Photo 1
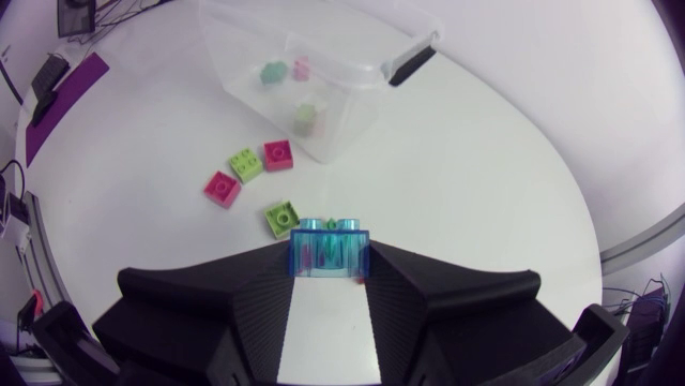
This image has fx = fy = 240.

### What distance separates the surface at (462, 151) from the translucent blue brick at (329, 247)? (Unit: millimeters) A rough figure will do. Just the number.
358

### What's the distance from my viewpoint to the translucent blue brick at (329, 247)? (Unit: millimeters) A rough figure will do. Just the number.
92

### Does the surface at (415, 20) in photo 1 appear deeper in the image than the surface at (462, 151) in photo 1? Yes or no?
no

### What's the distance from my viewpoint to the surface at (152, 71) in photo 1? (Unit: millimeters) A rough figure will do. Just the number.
363

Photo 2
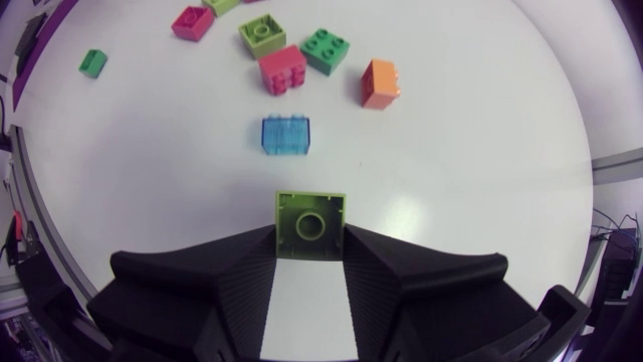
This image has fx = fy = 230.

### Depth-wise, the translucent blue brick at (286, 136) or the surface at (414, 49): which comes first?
translucent blue brick at (286, 136)

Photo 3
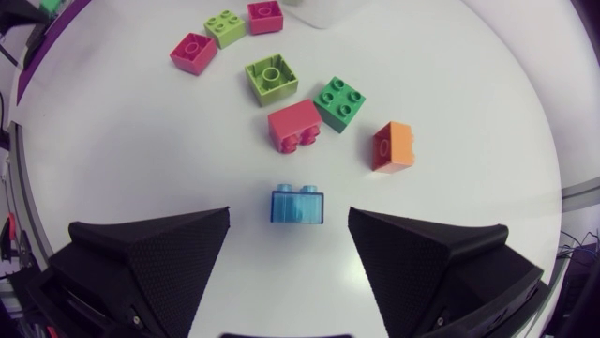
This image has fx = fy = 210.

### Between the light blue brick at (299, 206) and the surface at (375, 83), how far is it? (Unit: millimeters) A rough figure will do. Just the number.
140

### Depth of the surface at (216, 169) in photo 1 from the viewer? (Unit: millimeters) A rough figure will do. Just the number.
289

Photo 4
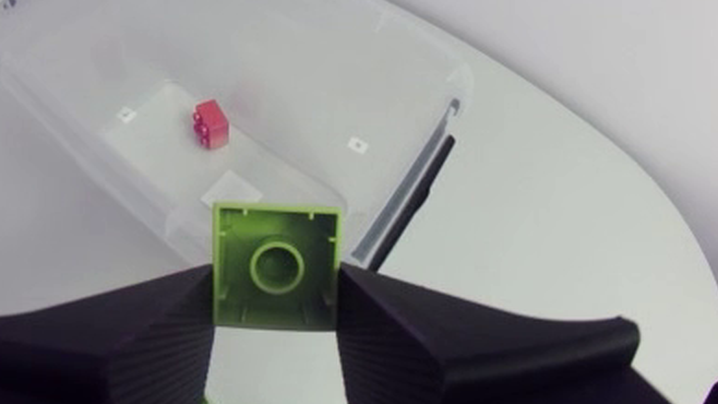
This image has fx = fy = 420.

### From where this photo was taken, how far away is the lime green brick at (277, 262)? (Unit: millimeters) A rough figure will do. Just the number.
93

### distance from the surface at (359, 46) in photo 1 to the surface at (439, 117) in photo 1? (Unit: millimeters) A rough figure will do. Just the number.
190

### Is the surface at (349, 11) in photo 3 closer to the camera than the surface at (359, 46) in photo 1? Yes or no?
yes

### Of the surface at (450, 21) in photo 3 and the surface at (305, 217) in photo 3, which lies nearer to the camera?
surface at (305, 217) in photo 3

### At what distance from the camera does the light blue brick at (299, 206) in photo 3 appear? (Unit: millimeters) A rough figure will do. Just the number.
125

